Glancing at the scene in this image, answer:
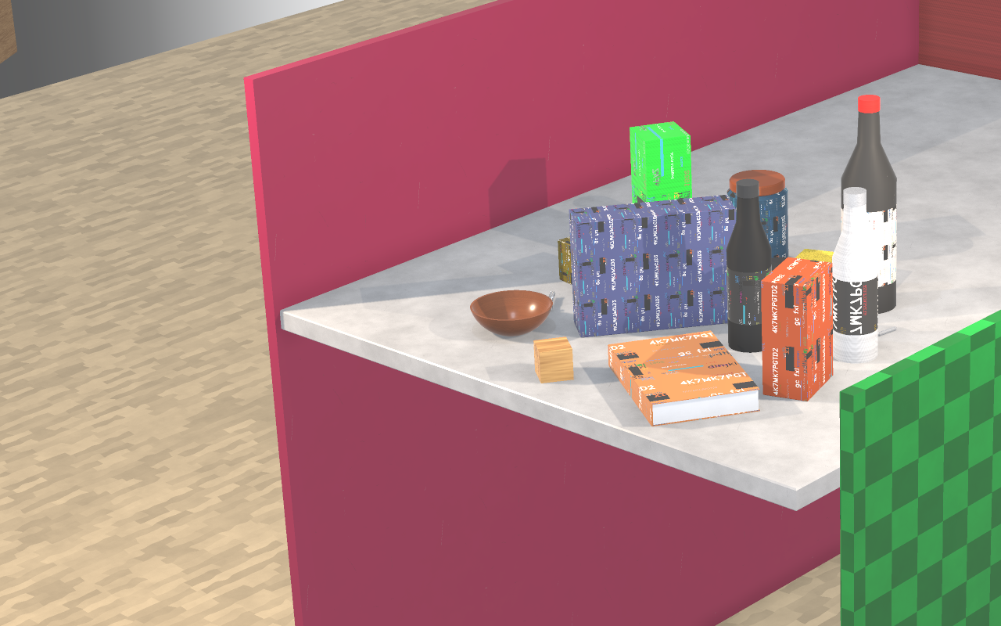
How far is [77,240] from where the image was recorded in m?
6.694

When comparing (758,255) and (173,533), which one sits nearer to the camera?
(758,255)

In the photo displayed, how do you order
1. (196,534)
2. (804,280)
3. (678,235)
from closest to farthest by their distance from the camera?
(804,280), (678,235), (196,534)

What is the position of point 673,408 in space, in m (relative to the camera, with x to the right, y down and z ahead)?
(0.219, 0.121, 3.173)

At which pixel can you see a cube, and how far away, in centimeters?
(554,360), 331.1 centimeters

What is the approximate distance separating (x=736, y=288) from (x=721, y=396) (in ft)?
0.731

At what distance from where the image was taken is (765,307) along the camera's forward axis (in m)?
3.199

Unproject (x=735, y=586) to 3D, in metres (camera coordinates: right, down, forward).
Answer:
(0.427, 0.497, 4.570)

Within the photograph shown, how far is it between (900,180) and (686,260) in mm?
699

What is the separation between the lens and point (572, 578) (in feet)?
13.884

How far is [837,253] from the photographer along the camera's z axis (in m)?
3.290

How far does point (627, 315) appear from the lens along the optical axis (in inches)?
136.11

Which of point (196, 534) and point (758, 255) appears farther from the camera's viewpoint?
point (196, 534)

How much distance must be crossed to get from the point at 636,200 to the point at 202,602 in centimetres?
148.2

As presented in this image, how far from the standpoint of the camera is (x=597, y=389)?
129.61 inches

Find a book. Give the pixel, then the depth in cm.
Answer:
(683,378), 323.3 cm

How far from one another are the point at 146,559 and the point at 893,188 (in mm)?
2039

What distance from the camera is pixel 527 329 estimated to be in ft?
11.343

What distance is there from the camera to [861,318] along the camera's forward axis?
3.303 metres
